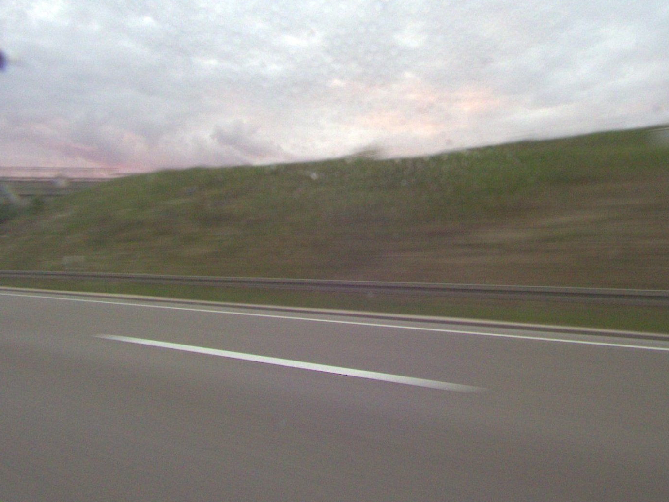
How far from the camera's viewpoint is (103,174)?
42352 mm

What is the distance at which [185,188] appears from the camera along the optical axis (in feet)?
97.7

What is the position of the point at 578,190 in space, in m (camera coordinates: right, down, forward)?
(8.37, -2.01, 16.00)

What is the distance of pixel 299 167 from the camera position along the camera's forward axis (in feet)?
91.0

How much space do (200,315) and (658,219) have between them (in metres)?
13.0

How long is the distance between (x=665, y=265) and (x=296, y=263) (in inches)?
462

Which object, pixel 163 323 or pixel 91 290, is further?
pixel 91 290

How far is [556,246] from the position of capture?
13866 mm

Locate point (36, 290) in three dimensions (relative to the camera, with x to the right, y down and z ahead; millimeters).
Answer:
(-12076, 1529, 19839)

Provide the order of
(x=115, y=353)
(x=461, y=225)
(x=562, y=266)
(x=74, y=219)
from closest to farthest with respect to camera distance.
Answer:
(x=115, y=353) → (x=562, y=266) → (x=461, y=225) → (x=74, y=219)

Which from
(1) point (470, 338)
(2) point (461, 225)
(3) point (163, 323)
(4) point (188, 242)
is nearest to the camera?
(1) point (470, 338)

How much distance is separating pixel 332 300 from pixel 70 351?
7518 mm

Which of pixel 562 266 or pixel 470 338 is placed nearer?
pixel 470 338

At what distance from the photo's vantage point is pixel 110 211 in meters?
31.0

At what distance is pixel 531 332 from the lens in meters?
8.89

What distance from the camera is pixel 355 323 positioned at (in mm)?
10001

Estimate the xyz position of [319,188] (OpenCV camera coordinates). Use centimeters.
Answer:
(-68, -293, 2308)

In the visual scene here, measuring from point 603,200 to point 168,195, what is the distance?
955 inches

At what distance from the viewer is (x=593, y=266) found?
12.6 m

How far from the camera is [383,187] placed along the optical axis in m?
21.0

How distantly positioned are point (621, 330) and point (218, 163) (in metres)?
27.1

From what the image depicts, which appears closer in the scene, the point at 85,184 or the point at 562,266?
the point at 562,266

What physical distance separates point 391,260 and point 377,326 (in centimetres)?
661
